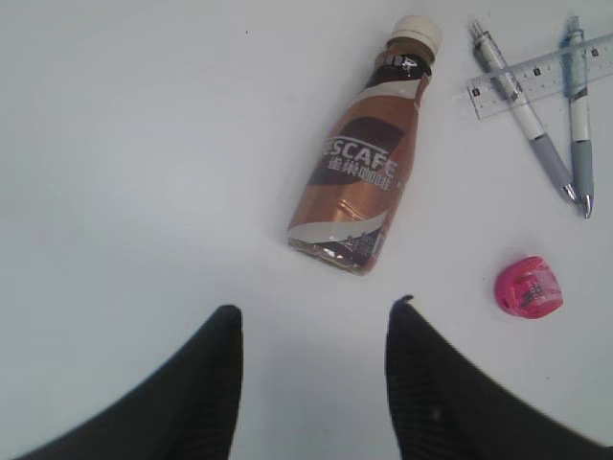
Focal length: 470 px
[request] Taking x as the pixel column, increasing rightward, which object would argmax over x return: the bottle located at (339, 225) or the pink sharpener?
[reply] the pink sharpener
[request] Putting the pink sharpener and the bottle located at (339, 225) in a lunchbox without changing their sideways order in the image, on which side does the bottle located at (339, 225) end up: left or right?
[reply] left
